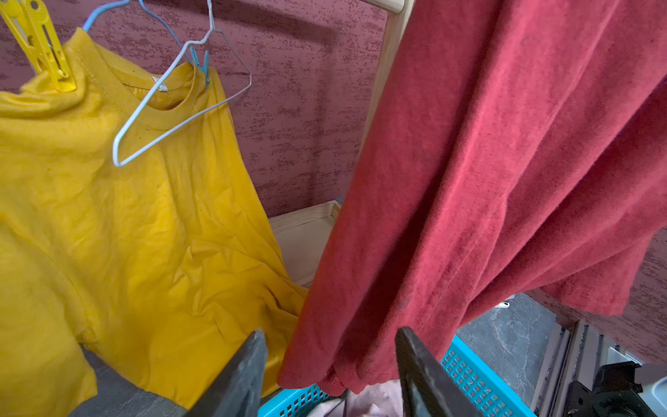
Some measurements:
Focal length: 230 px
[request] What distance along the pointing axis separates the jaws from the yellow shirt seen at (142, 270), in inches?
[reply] Roughly 7.1 inches.
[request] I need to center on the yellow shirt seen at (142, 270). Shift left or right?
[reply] From what I can see, left.
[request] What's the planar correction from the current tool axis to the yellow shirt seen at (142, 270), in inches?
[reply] Move 9.9 inches to the left and 4.9 inches down.
